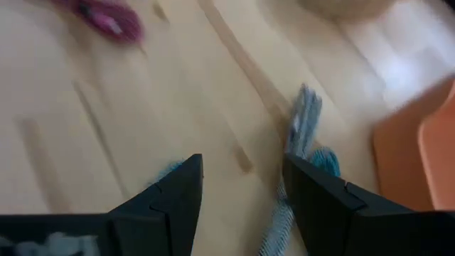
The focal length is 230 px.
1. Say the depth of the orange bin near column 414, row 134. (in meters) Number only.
0.138
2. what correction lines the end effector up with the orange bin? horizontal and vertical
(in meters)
right: 0.103 / up: 0.003
